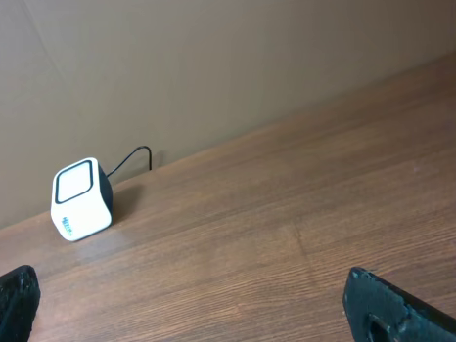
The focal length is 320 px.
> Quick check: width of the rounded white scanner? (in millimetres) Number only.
102
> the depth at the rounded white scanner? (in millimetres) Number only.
520
